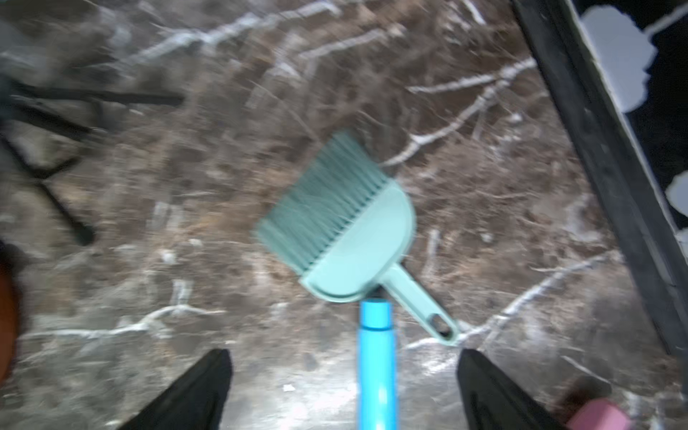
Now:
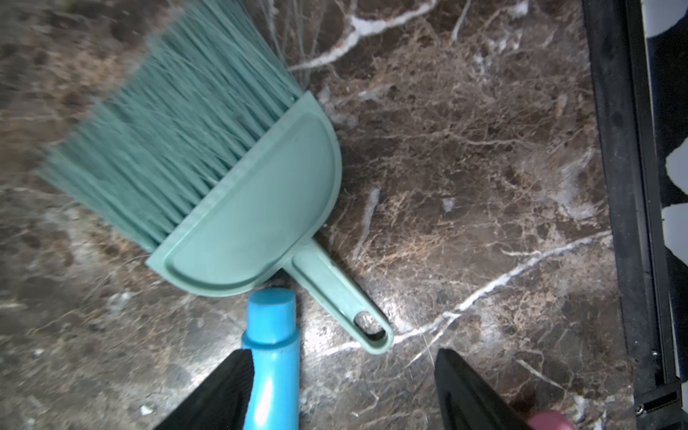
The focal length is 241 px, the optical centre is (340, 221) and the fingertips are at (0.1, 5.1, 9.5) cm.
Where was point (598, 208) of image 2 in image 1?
[601, 233]
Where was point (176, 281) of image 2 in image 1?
[316, 292]
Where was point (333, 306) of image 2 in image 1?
[414, 311]
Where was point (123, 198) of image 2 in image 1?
[291, 244]
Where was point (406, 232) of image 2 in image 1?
[458, 257]
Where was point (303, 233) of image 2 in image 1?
[391, 261]
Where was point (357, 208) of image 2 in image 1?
[423, 242]
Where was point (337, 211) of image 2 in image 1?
[411, 246]
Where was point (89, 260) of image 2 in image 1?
[262, 282]
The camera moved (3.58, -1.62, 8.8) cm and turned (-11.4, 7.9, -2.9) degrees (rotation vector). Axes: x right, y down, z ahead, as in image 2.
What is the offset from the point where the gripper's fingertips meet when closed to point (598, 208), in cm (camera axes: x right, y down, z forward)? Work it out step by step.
Same point in image 1: (601, 233)
Lens distortion: small
Without the rotation = (601, 233) rotated by (11.4, -7.9, 2.9) degrees = (539, 197)
Shift in x = 539 − 598 = -59 px
Pixels from centre = 539 − 340 = 199 px
Depth = (focal length × move right − pixels from centre × move ahead) ÷ shift = (241 × 3.58 − 199 × 8.8) ÷ (-59) = (862.78 − 1751.2) ÷ (-59) = -888.42 ÷ (-59) = 15.1 cm
Right of the camera = (x − centre x) × depth ÷ focal length = (598 − 340) × 15.1 ÷ 241 = 16.2 cm
Down from the camera = (y − centre y) × depth ÷ focal length = (208 − 221) × 15.1 ÷ 241 = -0.8 cm
Offset = (right, down, depth) − fingertips = (16.2, -0.8, 15.1) − (0.1, 5.1, 9.5) = (16.1, -5.9, 5.6) cm
Between the fingers? no
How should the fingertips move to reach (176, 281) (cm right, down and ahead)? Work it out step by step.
Same point in image 1: (316, 292)
Lens distortion: small
Without the rotation = (316, 292) rotated by (11.4, -7.9, 2.9) degrees = (281, 241)
Shift in x = 281 − 176 = 105 px
Pixels from centre = 281 − 340 = -59 px
Depth = (focal length × move right − pixels from centre × move ahead) ÷ shift = (241 × 3.58 − (-59) × 8.8) ÷ 105 = (862.78 − (-519.2)) ÷ 105 = 1381.98 ÷ 105 = 13.2 cm
Right of the camera ≈ -9.1 cm
Down from the camera ≈ 3.0 cm
Offset = (right, down, depth) − fingertips = (-9.1, 3.0, 13.2) − (0.1, 5.1, 9.5) = (-9.2, -2.1, 3.7) cm
Between the fingers? no
